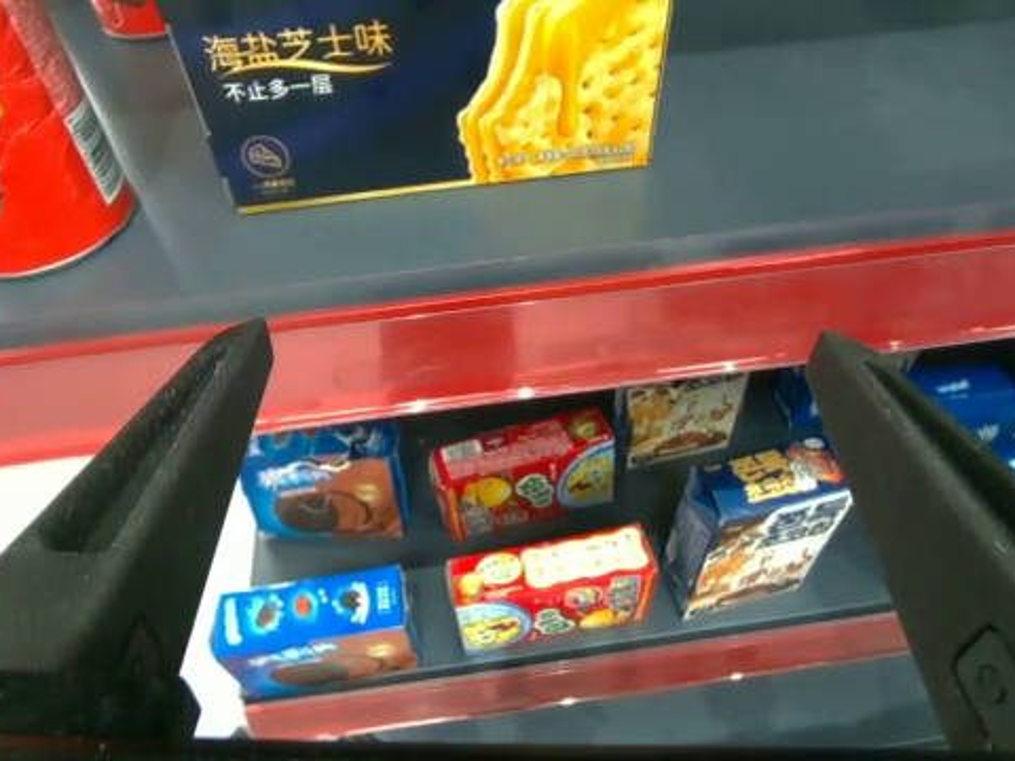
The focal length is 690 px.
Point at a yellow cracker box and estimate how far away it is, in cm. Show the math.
Position in the image: (373, 98)
Edge pixels: (199, 105), (654, 105)
Size in pixels = 654 − 199 = 455 px
Real size ≈ 14.9 cm
Distance from the camera = focal length × real size / size in pixels = 690 × 14.9 / 455 = 22.6 cm
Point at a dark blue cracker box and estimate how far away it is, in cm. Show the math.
Position in the image: (318, 633)
Edge pixels: (215, 652), (406, 617)
Size in pixels = √((406 − 215)² + (652 − 617)²) = 194 px
Real size ≈ 12.5 cm
Distance from the camera = focal length × real size / size in pixels = 690 × 12.5 / 194 = 44.5 cm
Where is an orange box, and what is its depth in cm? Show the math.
Position in the image: (542, 590)
Edge pixels: (455, 607), (656, 568)
Size in pixels = √((656 − 455)² + (607 − 568)²) = 205 px
Real size ≈ 13.9 cm
Distance from the camera = focal length × real size / size in pixels = 690 × 13.9 / 205 = 46.8 cm
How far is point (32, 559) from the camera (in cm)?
7.6
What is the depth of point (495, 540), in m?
0.569
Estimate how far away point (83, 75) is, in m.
0.317
